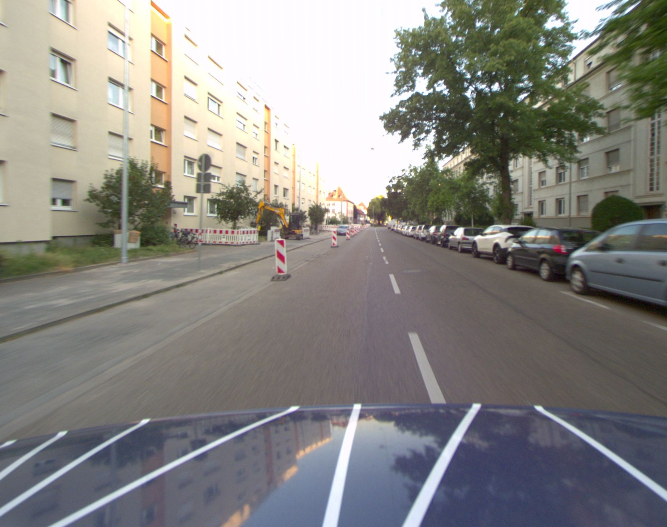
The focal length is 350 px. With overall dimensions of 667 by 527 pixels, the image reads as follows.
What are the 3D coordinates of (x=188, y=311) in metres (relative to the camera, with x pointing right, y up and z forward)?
(-2.86, -0.93, 7.40)

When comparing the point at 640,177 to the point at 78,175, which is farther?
the point at 640,177

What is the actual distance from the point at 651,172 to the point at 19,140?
32.1 metres

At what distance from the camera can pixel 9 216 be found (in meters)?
11.7

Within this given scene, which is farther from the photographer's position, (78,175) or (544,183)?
(544,183)

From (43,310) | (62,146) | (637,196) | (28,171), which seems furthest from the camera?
(637,196)

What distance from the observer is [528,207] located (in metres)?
38.2

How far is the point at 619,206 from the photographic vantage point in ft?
52.9

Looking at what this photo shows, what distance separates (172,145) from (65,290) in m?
16.7

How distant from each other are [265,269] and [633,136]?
25.7m

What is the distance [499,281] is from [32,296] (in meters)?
11.5

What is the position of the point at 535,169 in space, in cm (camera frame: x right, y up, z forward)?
(2195, 1014, 3584)

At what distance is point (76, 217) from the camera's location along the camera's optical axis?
16.8 m

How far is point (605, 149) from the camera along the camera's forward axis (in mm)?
24517

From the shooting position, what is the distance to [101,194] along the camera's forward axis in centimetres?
1800

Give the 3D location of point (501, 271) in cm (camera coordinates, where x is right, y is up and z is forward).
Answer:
(591, -27, 1202)

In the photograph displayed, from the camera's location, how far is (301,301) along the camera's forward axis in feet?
26.7

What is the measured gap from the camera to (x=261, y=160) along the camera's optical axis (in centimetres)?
3753

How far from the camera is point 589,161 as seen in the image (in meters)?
26.9

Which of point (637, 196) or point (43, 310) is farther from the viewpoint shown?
point (637, 196)

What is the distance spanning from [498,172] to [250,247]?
17.7 metres

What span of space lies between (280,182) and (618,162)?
112ft

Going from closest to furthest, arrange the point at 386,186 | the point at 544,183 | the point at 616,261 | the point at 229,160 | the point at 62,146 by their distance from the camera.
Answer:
the point at 616,261 → the point at 62,146 → the point at 229,160 → the point at 544,183 → the point at 386,186
